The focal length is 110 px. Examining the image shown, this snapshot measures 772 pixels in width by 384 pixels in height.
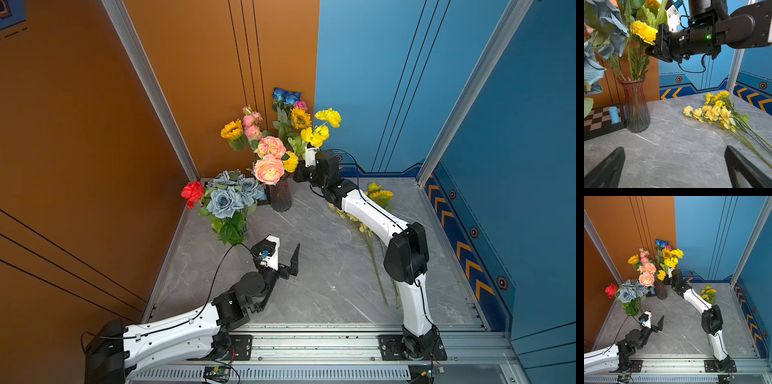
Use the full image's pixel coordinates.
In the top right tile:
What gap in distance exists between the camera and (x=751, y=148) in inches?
15.62

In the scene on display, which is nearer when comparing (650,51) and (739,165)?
(739,165)

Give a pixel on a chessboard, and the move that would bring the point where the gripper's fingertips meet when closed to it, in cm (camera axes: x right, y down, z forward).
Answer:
[593,120], offset (-35.4, 5.5, 33.9)

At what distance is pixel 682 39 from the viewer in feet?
0.77

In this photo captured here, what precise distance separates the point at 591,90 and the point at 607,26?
0.12 metres

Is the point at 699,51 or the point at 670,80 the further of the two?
the point at 670,80

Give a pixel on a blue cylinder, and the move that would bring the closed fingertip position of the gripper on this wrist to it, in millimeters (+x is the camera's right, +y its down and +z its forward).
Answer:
[614, 114], offset (-254, 28, 321)

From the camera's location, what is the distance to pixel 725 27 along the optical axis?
184 millimetres

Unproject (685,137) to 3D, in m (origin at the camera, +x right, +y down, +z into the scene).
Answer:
(0.031, 0.165, 0.430)

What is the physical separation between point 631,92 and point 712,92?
60.9 centimetres

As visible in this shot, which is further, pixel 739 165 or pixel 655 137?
pixel 655 137

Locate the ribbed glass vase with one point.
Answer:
(635, 105)

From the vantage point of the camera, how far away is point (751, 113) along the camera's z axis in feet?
1.95

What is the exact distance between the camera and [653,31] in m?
0.25

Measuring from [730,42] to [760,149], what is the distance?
40.8cm

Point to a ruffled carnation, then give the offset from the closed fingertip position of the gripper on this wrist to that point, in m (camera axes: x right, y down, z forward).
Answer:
[644, 31], offset (-0.076, -0.187, 0.147)

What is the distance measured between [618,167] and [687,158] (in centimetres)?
32.1

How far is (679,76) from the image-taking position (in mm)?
689

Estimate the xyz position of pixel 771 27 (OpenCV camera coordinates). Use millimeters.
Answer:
(136, -91, 156)

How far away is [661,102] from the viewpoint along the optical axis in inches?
25.77

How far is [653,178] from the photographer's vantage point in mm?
303
